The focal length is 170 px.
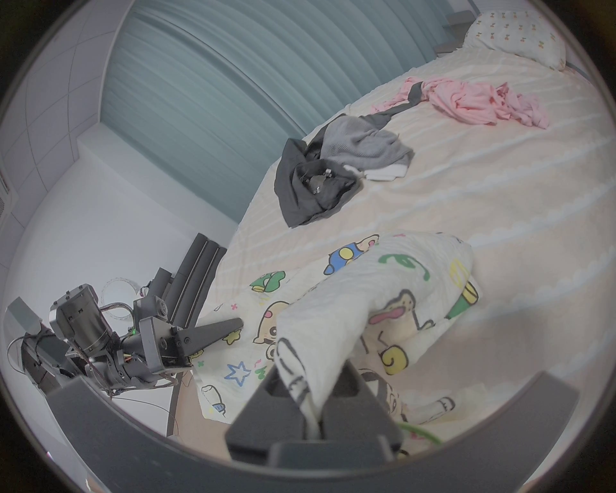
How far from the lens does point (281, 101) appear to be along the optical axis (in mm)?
1085

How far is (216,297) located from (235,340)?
536mm

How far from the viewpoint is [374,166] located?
287 millimetres

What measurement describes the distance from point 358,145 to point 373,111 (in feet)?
1.124

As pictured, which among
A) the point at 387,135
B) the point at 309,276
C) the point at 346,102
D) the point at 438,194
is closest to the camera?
the point at 309,276

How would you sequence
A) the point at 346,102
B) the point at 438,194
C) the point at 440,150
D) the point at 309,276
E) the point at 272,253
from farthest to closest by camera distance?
the point at 346,102
the point at 272,253
the point at 440,150
the point at 438,194
the point at 309,276

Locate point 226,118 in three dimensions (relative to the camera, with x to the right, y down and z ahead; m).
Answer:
(-0.774, -1.223, 1.231)

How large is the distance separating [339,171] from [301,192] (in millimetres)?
96

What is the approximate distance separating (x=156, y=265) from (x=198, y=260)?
0.525 metres

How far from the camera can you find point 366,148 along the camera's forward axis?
0.292 metres

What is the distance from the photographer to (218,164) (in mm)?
1667

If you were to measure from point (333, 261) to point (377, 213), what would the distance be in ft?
0.518

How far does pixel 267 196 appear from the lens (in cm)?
81.7

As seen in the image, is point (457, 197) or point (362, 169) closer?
point (457, 197)

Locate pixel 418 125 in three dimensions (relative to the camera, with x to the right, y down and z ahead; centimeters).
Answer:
(27.0, -29.4, 29.8)

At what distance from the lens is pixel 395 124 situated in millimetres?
372

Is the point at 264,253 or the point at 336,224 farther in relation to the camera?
the point at 264,253

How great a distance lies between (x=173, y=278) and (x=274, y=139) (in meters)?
1.916

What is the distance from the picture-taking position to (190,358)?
0.134 metres

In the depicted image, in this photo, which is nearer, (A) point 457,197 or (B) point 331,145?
(A) point 457,197

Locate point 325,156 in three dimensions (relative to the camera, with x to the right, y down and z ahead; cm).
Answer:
(4.7, -23.9, 40.2)

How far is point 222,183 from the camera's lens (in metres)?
1.890

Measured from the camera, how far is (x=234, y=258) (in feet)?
2.189
